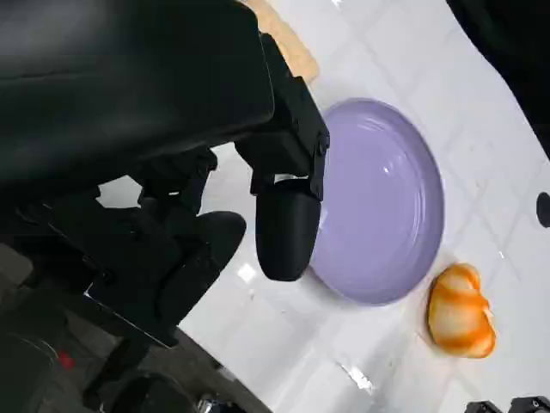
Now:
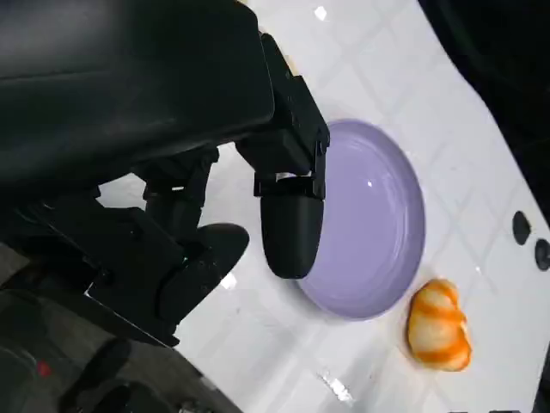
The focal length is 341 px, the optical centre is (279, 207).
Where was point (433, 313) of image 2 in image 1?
[454, 299]
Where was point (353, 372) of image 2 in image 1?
[372, 359]
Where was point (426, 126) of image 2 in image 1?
[443, 105]
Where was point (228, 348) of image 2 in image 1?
[242, 335]
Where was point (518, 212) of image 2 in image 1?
[542, 194]
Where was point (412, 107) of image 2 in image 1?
[427, 86]
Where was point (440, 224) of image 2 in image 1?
[459, 207]
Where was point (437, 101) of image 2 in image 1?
[454, 78]
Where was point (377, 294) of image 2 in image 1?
[395, 279]
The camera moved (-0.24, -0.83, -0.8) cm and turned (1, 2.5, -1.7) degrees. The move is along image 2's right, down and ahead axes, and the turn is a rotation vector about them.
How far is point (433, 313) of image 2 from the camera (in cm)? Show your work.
Match in image 1: (454, 299)
Lens distortion: small
Without the rotation = (454, 299) rotated by (-1, -2.5, 1.7) degrees = (434, 308)
Disparity in y = 308 - 313 = -5 px, too small to triangulate
Depth by eye ~ 37.2 cm
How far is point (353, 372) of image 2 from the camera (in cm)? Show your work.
Match in image 1: (372, 359)
Lens distortion: small
Without the rotation = (372, 359) rotated by (-1, -2.5, 1.7) degrees = (352, 367)
Disparity in y = 367 - 372 = -5 px, too small to triangulate
Depth by eye ~ 34.0 cm
